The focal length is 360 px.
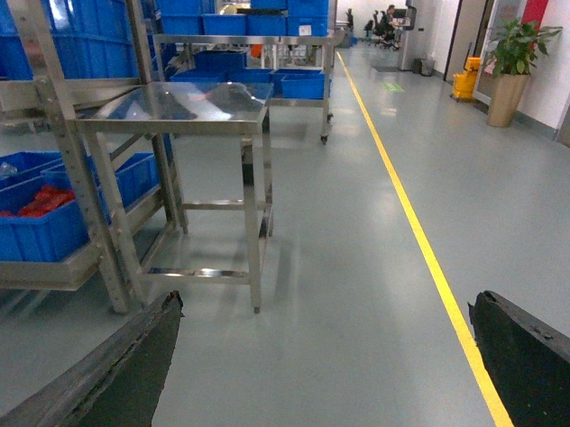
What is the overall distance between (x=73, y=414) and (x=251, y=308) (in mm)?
1468

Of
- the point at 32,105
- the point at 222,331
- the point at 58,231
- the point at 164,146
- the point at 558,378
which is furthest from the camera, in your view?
the point at 164,146

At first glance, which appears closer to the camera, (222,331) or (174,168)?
(222,331)

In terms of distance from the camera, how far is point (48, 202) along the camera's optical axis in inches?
56.77

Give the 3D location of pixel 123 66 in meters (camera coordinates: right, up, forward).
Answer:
(-0.682, 0.622, 1.542)

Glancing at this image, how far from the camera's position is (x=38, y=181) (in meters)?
1.519

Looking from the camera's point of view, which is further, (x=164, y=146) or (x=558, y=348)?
(x=164, y=146)

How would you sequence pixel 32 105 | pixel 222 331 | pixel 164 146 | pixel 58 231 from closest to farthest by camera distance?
pixel 32 105 < pixel 58 231 < pixel 222 331 < pixel 164 146

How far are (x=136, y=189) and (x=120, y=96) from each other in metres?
0.509

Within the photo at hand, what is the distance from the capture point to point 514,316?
0.288 feet

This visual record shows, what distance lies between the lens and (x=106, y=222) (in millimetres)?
1268

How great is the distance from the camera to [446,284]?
63.38 inches

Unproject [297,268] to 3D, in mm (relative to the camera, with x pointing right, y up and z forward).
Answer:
(58, -261, 1719)

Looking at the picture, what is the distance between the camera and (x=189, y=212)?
2.200 meters

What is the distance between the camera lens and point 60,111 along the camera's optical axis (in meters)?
1.029

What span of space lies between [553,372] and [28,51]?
3.999 ft

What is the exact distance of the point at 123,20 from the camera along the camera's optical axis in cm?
152.0

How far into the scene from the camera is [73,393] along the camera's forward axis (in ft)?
0.206

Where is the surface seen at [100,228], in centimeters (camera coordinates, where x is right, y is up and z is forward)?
(-62.6, -5.1, 123.5)

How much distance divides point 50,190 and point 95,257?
45.0 cm

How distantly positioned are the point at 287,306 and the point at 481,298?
1.437 m

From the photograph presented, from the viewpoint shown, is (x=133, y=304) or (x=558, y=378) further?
(x=133, y=304)

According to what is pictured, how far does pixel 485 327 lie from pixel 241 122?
1019mm
